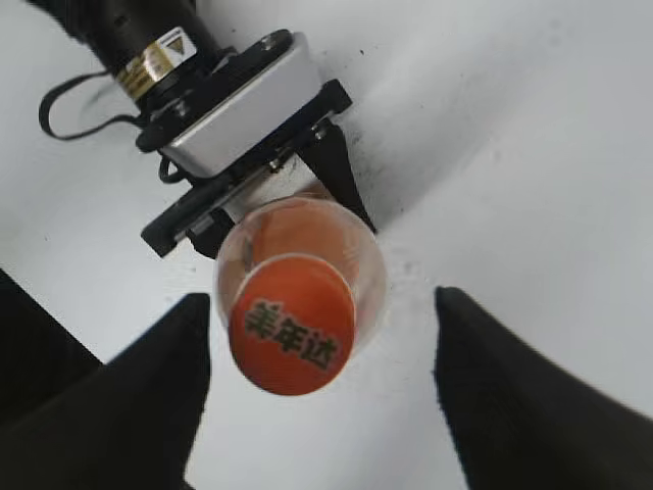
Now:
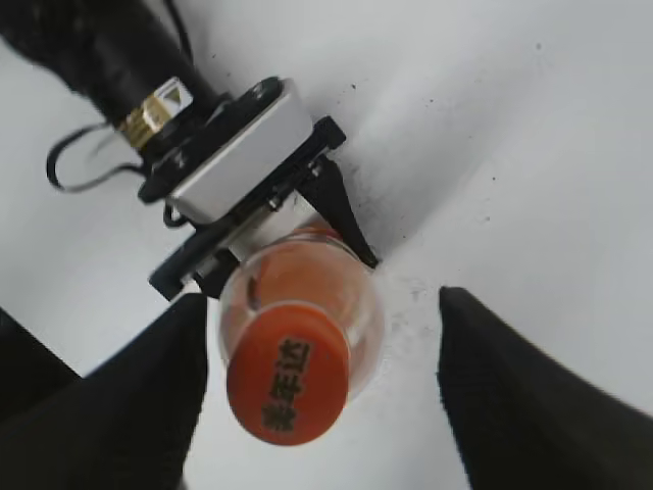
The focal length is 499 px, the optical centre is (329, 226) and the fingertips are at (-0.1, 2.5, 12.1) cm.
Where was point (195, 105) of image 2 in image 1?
[198, 57]
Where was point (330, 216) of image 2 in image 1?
[329, 183]
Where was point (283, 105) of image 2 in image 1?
[291, 59]
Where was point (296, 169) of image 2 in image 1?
[299, 131]
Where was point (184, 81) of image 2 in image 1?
[188, 31]
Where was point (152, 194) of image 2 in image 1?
[150, 143]
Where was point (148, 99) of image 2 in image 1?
[150, 47]
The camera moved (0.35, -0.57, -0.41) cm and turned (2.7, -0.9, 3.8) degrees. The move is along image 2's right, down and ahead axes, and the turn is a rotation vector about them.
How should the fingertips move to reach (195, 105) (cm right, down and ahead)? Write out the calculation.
In image 1: (198, 57)
Lens distortion: small
Without the rotation = (198, 57) rotated by (-2.7, 0.9, -3.8) degrees = (198, 92)
Shift in y = 92 − 105 = -13 px
Pixels from centre = 92 − 226 = -134 px
Depth = (focal length × move down − pixels from centre × move ahead) ÷ shift = (499 × (-0.57) − (-134) × (-0.41)) ÷ (-13) = (-284.43 − 54.94) ÷ (-13) = -339.37 ÷ (-13) = 26.1 cm
Right of the camera = (x − centre x) × depth ÷ focal length = (195 − 329) × 26.1 ÷ 499 = -7.0 cm
Down from the camera = (y − centre y) × depth ÷ focal length = (105 − 226) × 26.1 ÷ 499 = -6.3 cm
From the fingertips = (right, down, depth) − fingertips = (-7.0, -6.3, 26.1) − (-0.1, 2.5, 12.1) = (-6.9, -8.8, 14.0) cm
Between the fingers? no
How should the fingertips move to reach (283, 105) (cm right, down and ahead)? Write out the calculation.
In image 1: (291, 59)
Lens distortion: small, but the parallax is too slight for a reliable depth
Depth by eye ≈ 20.8 cm
Right of the camera = (x − centre x) × depth ÷ focal length = (283 − 329) × 20.8 ÷ 499 = -1.9 cm
Down from the camera = (y − centre y) × depth ÷ focal length = (105 − 226) × 20.8 ÷ 499 = -5.0 cm
From the fingertips = (right, down, depth) − fingertips = (-1.9, -5.0, 20.8) − (-0.1, 2.5, 12.1) = (-1.8, -7.5, 8.7) cm
Between the fingers? no
